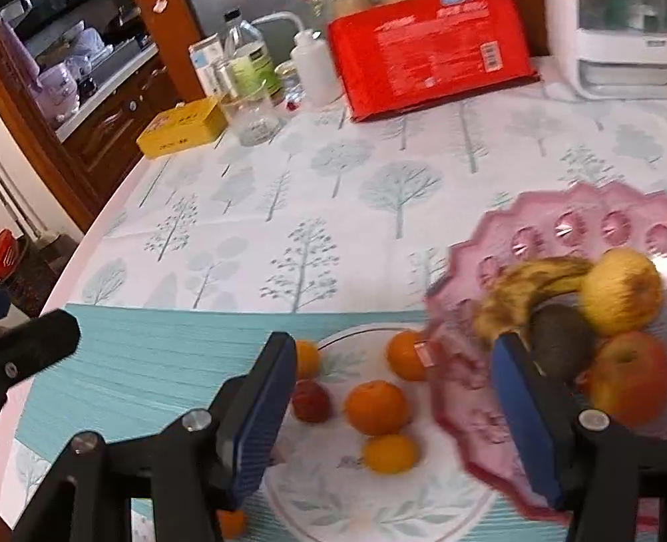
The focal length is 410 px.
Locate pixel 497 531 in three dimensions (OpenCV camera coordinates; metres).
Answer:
(0.105, 0.185, 0.224)

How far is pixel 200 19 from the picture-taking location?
2.287ft

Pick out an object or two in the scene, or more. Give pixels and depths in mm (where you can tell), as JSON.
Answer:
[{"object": "yellow box", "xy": [182, 127], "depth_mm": 689}, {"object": "yellow pear", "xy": [622, 291], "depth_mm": 230}, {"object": "glass", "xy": [255, 117]}, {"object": "red apple", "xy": [632, 377], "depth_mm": 201}, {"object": "small red fruit", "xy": [310, 401], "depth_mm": 310}, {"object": "banana", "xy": [525, 284], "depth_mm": 271}]

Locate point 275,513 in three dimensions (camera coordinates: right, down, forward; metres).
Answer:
(-0.053, 0.193, 0.283)

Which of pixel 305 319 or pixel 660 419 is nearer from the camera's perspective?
pixel 660 419

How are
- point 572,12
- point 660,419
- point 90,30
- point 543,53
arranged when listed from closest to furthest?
1. point 660,419
2. point 572,12
3. point 543,53
4. point 90,30

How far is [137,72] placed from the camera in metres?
1.54

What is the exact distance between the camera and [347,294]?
39.5cm

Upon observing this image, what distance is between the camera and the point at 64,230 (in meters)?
1.39

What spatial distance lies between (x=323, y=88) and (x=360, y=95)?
0.413 feet

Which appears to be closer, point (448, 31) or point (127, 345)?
point (127, 345)

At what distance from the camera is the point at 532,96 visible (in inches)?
19.96

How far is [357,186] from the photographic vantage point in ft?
1.61

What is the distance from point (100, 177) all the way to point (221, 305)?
1.33m

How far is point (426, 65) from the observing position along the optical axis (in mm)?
507

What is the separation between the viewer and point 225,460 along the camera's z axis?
0.07 meters

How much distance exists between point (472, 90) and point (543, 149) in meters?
0.19

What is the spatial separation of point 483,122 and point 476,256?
0.29m
